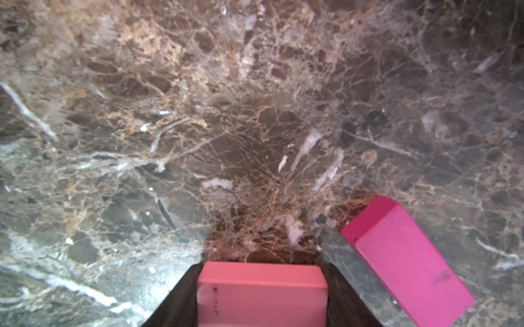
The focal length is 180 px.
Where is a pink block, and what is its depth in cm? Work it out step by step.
Position in the image: (384, 235)
Edges: (384, 285), (433, 246)
Span in pixels = √((433 - 384)² + (285 - 246)²) = 63 px
Physical span ≈ 2.8 cm
Depth = focal length · physical span / span in pixels = 180 · 2.8 / 63 = 8.0 cm
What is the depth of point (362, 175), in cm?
9.7
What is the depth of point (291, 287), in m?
0.08
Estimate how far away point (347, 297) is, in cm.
7.0
